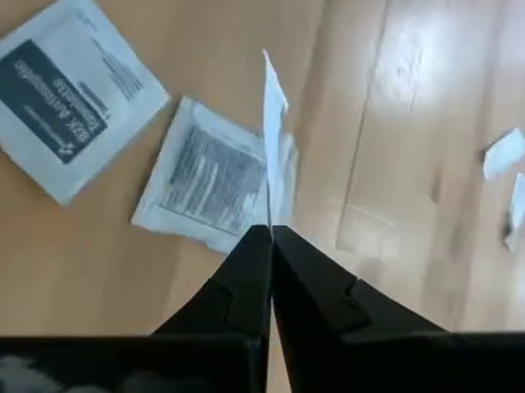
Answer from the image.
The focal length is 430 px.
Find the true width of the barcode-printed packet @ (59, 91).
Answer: 2.2 inches
